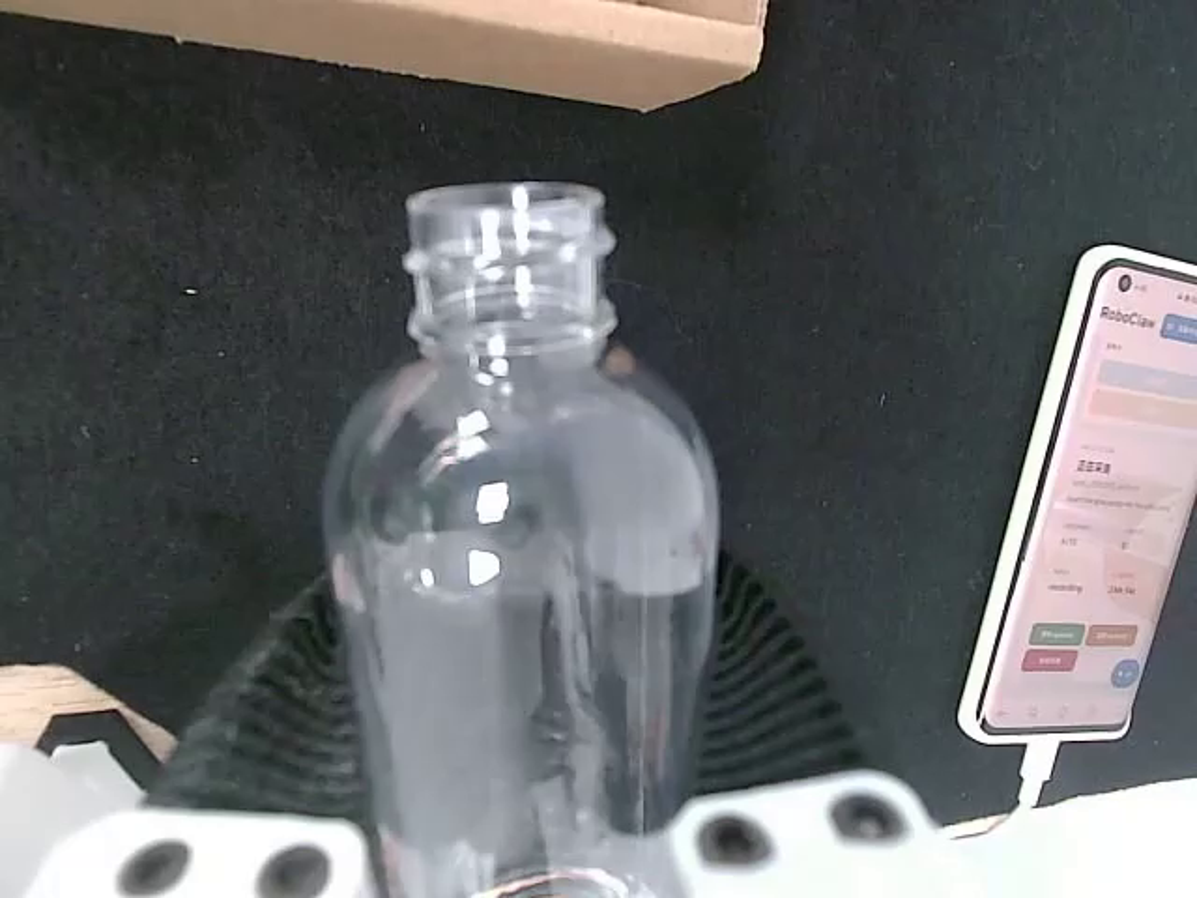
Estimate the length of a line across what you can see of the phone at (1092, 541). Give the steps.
Real size ≈ 15.8 cm
Opposite edges: (1040, 738), (1168, 261)
Size in pixels = √((1168 - 1040)² + (738 - 261)²) = 494 px
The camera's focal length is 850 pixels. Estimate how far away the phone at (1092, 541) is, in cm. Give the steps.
Distance from the camera = focal length × real size / size in pixels = 850 × 15.8 / 494 = 27.2 cm
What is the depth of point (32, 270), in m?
0.17
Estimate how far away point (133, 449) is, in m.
0.19
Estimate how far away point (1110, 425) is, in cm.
26.4
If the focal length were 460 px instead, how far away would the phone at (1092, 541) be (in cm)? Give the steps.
Distance from the camera = focal length × real size / size in pixels = 460 × 15.8 / 494 = 14.7 cm
